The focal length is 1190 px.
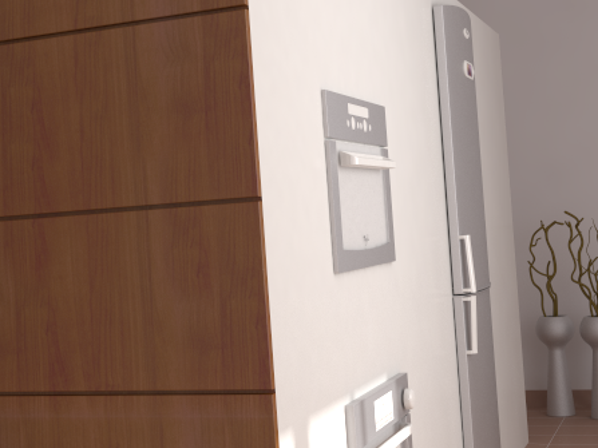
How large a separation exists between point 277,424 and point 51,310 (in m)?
0.57

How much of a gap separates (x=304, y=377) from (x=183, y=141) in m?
0.60

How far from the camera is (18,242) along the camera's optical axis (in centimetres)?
264

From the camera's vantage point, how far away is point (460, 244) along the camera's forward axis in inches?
172

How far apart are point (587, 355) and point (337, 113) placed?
4266 millimetres

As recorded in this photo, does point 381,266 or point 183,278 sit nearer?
point 183,278

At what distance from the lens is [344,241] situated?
303 centimetres

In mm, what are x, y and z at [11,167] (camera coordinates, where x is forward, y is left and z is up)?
(2639, 651, 127)

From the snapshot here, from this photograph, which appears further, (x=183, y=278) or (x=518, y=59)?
(x=518, y=59)

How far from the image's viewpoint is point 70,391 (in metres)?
2.60

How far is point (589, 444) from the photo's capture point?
583 cm

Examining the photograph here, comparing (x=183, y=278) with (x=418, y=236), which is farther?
(x=418, y=236)

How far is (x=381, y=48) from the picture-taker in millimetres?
3593

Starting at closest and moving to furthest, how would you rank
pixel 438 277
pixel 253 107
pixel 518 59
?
pixel 253 107 → pixel 438 277 → pixel 518 59

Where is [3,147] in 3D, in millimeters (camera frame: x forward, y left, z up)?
(2643, 671, 173)

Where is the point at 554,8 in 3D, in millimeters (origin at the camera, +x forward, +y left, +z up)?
(6904, -1433, 1219)

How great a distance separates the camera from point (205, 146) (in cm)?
249

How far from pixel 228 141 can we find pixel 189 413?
0.59 meters

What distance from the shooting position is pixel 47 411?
2.62 m

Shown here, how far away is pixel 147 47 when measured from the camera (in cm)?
253

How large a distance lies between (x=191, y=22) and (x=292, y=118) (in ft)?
1.16

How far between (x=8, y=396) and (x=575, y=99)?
4.89m

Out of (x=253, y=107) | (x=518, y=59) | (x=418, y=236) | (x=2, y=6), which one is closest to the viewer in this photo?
(x=253, y=107)
